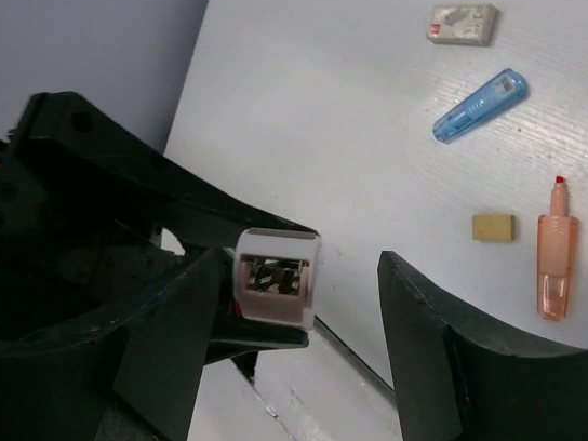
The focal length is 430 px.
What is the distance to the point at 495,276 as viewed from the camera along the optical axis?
1.186 feet

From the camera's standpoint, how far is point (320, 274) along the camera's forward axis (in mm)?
499

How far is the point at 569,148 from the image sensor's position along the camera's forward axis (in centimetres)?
31.8

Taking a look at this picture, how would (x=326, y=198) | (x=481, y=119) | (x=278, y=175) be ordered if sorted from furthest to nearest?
(x=278, y=175) → (x=326, y=198) → (x=481, y=119)

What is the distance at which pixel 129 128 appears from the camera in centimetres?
70.6

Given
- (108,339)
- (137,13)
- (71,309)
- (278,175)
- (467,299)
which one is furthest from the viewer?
(137,13)

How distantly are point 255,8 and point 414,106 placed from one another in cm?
28.6

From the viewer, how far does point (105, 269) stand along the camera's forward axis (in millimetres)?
181

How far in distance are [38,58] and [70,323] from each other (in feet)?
2.035

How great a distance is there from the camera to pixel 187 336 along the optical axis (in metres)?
0.113

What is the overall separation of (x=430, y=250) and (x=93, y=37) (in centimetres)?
54.4

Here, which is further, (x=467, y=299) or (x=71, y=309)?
(x=467, y=299)

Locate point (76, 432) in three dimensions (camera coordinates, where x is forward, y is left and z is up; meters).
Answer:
(0.066, 0.033, -0.032)

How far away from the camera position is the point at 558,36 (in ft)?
1.049

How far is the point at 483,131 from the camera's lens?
363 millimetres

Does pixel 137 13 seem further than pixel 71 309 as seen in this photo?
Yes

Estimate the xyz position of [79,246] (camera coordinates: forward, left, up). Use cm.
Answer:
(16.9, 8.4, -1.0)

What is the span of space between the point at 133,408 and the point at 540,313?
0.338 m

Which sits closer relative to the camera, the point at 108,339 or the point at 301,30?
the point at 108,339

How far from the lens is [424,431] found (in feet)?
0.290

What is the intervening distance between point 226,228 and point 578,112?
291 millimetres

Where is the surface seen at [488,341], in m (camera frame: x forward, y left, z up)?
(0.073, -0.034, -0.021)

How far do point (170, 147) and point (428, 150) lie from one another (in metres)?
0.463
